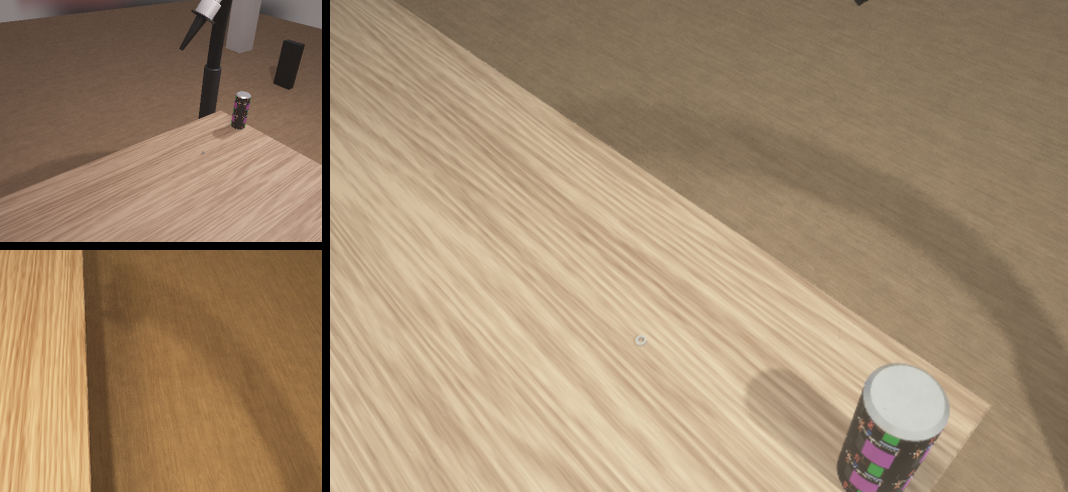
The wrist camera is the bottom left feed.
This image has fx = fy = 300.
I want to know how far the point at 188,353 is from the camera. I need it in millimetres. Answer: I'd estimate 1440 mm.
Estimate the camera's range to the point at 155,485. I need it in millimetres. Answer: 1052 mm or so.
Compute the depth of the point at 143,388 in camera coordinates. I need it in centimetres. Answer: 128.4 cm, roughly.
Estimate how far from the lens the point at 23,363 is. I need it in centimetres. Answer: The camera is 53.0 cm from the point at 23,363.
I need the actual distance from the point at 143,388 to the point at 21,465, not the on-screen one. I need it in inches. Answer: About 34.2 in.
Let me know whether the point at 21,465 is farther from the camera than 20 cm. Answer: yes
